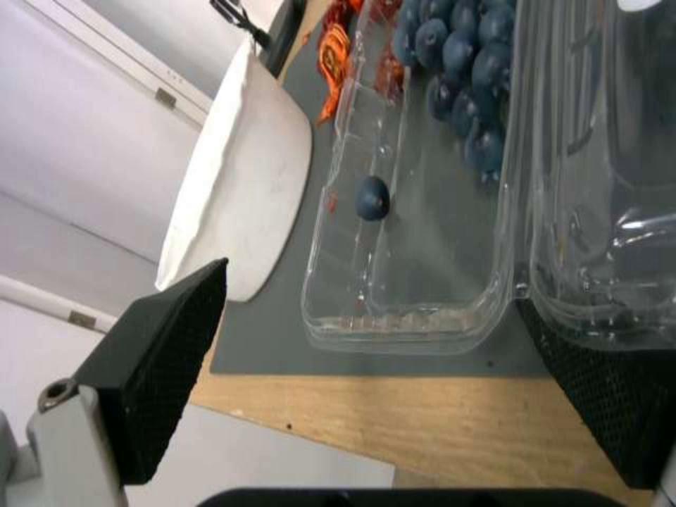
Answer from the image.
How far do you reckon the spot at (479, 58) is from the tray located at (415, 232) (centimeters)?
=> 7.6 cm
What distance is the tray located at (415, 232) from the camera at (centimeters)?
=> 20.2 cm
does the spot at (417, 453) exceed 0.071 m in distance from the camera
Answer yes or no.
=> yes
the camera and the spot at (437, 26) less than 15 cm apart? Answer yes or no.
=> no
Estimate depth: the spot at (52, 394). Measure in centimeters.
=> 6.7 cm
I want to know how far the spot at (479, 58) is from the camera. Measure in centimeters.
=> 16.1 cm
